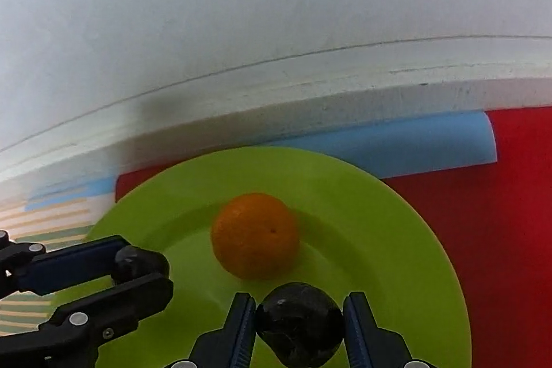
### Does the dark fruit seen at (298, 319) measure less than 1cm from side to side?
No.

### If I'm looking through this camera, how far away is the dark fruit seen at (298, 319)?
About 11.2cm.

